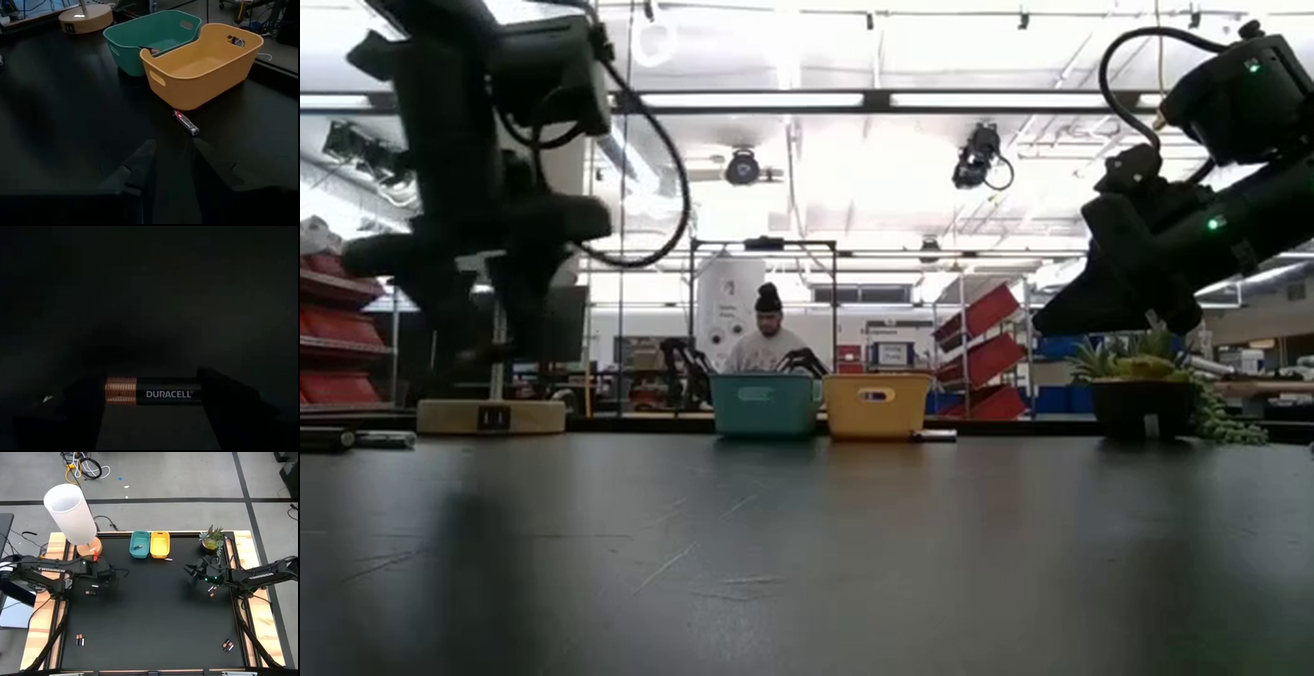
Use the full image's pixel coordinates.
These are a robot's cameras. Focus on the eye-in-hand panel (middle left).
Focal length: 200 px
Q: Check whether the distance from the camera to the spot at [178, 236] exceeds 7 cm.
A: Yep
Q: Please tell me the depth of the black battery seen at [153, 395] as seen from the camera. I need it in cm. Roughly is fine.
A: About 10 cm
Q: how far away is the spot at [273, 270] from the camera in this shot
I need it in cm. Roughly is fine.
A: About 19 cm
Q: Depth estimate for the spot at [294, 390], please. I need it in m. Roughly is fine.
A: About 0.20 m
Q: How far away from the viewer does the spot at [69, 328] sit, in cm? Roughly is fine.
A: About 16 cm
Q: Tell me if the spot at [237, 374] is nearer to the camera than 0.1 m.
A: Nope
